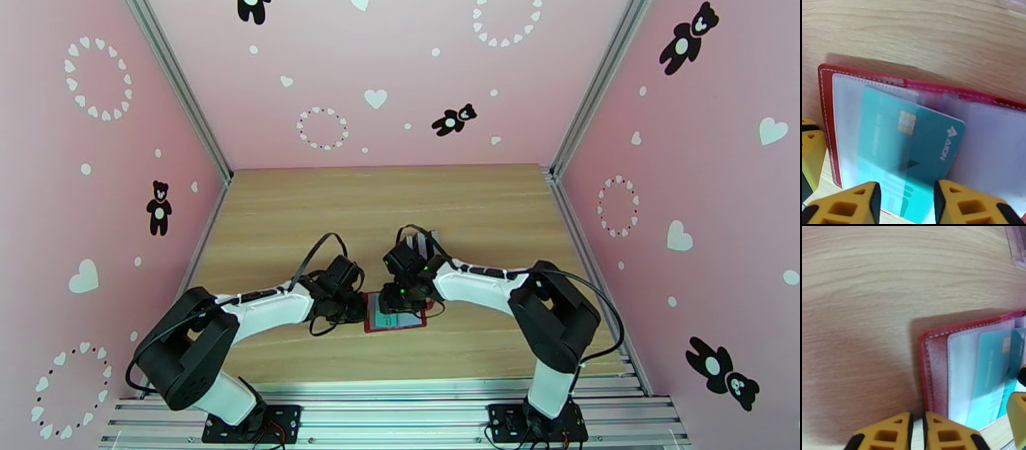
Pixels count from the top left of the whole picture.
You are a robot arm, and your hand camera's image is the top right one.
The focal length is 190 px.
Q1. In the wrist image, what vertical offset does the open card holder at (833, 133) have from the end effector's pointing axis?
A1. Up 6 mm.

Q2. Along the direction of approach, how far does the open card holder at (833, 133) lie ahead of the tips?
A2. 37 mm.

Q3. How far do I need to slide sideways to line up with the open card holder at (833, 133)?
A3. Left 50 mm.

